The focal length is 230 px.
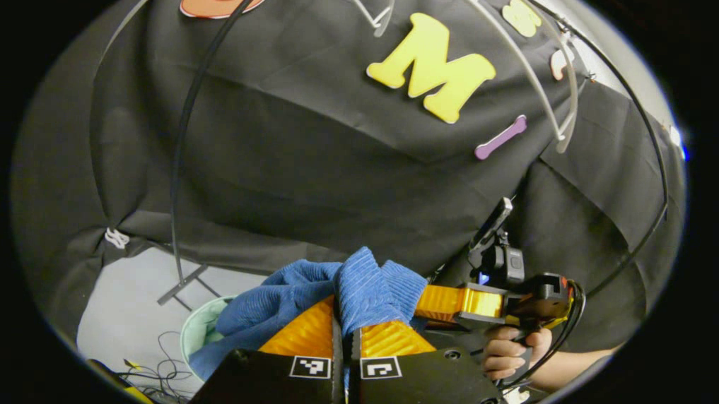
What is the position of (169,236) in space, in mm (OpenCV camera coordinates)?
(-816, 171, 707)

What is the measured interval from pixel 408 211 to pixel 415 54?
63.8 cm

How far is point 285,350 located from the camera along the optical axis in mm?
75

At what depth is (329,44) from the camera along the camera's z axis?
1.283 ft

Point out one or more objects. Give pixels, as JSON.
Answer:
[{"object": "white hangers", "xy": [519, 60]}, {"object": "blue ribbed garment", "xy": [295, 289]}, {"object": "hamper", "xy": [202, 325]}]

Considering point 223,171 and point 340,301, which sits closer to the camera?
point 340,301

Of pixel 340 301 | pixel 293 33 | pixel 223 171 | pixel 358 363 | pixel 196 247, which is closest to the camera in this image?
pixel 358 363

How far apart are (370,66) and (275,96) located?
24.2cm

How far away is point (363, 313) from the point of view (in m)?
0.110

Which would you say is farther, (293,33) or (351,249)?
(351,249)

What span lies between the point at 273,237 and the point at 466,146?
31.62 inches

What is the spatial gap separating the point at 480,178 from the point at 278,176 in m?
0.738

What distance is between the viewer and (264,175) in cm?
61.5

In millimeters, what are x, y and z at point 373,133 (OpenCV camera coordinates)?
(40, -212, 593)

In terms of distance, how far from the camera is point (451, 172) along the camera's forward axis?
0.766 m

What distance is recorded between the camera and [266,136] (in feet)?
1.738

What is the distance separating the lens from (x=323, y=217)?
2.614 ft

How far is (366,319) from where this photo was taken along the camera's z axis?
0.348ft
